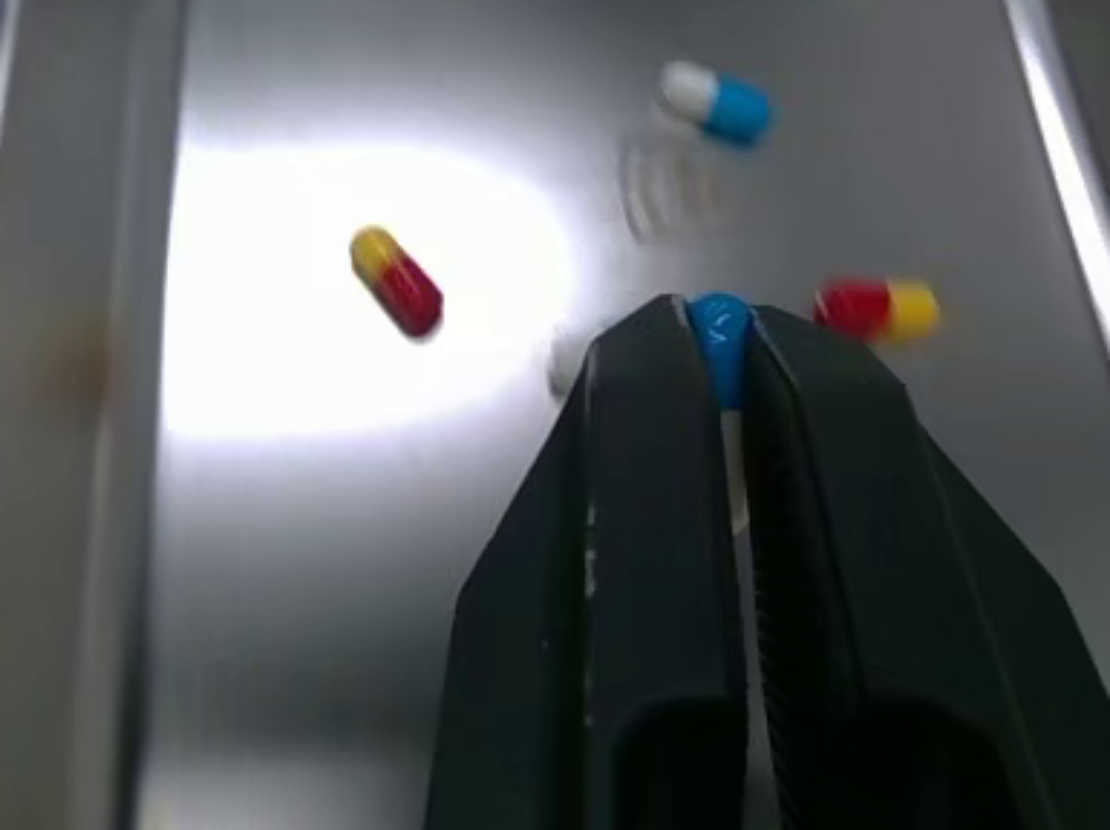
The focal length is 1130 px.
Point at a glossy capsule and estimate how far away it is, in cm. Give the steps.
Position in the image: (387, 272)
Opposite edges: (356, 233), (434, 326)
Size in pixels = √((434 − 356)² + (326 − 233)²) = 121 px
Real size ≈ 1.9 cm
Distance = focal length × real size / size in pixels = 1130 × 1.9 / 121 = 17.7 cm
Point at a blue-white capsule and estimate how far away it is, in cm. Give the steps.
Position in the image: (727, 108)
Opposite edges: (660, 83), (768, 125)
Size in pixels = √((768 − 660)² + (125 − 83)²) = 116 px
Real size ≈ 2.0 cm
Distance = focal length × real size / size in pixels = 1130 × 2.0 / 116 = 19.5 cm
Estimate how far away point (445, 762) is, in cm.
5.9
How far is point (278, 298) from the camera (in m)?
0.17
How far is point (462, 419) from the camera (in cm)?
17.0
